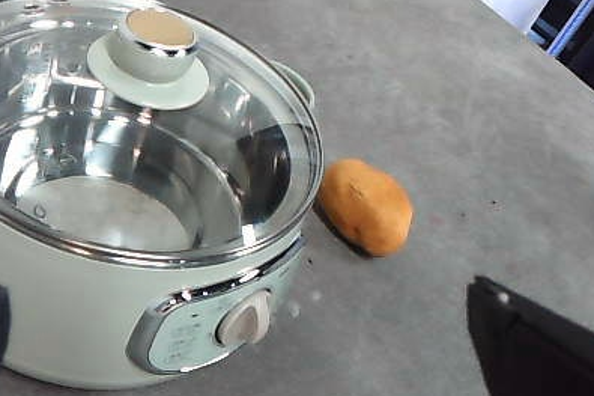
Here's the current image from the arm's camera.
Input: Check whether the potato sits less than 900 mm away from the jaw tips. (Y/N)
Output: Y
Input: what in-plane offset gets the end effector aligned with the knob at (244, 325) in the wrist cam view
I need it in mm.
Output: right by 3, down by 144
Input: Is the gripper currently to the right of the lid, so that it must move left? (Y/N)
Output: Y
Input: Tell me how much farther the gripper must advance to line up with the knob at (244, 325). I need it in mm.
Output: 208
